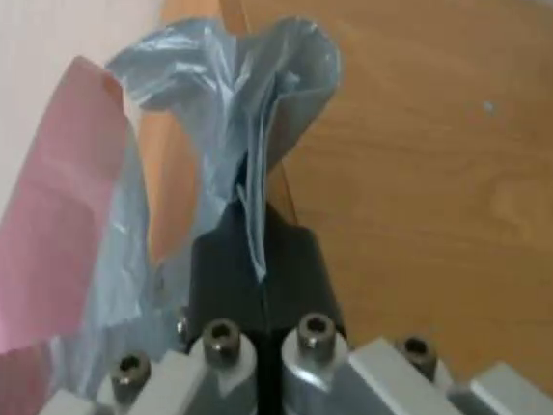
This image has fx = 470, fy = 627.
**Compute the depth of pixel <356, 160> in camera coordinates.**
Looks like 21.0 centimeters.

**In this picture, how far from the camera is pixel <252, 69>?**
12.7 centimeters or so.

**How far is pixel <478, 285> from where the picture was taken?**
The camera is 19.4 centimeters from pixel <478, 285>.

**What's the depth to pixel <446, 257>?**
Somewhere near 19.6 centimeters.

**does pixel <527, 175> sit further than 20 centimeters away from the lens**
Yes

